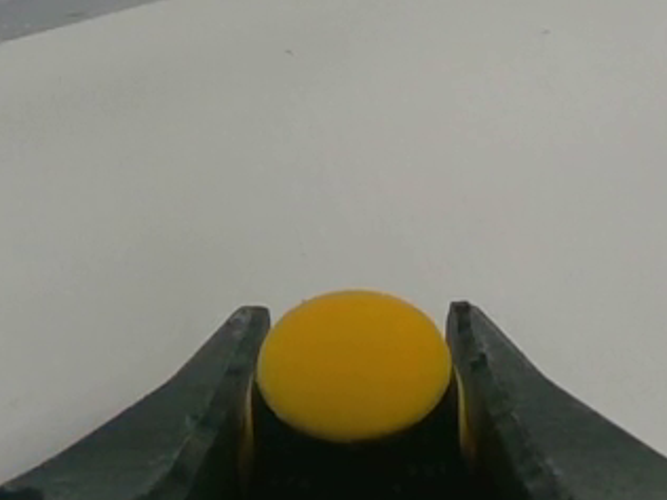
point (17, 129)–the yellow cap seen at (353, 370) distance	262 mm
the yellow cap seen at (353, 370) distance from lens	106 mm
lens-to-point (17, 129) distance	333 mm
closer one (point (28, 237), point (524, 441))	point (524, 441)
distance between point (524, 441) and point (193, 190)	243 mm
farther object (point (226, 410) | point (193, 190))	point (193, 190)
true distance point (55, 260) to point (632, 102)	212 mm
